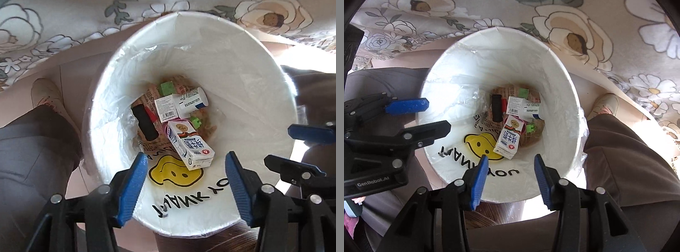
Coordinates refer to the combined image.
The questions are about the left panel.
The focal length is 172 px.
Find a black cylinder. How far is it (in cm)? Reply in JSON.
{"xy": [145, 122], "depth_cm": 38.9}
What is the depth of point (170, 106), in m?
0.390
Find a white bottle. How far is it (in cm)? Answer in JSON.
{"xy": [193, 101], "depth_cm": 37.8}
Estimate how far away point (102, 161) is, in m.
0.138
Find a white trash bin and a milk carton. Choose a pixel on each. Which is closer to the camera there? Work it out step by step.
White trash bin: at (256, 84), depth ~ 23.3 cm
Milk carton: at (191, 149), depth ~ 31.1 cm
Depths: 23.3 < 31.1
Closer to the camera: white trash bin
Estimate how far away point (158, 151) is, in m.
0.350
